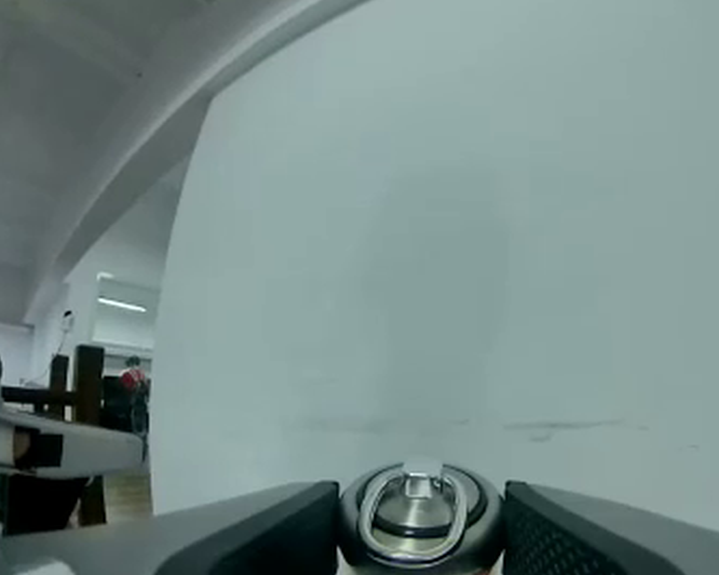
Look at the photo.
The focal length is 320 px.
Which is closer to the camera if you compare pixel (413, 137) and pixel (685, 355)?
pixel (685, 355)

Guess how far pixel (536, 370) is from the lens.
approximately 33.4 cm

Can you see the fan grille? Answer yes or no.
no

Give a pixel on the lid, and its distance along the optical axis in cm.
(417, 569), 6.3 cm

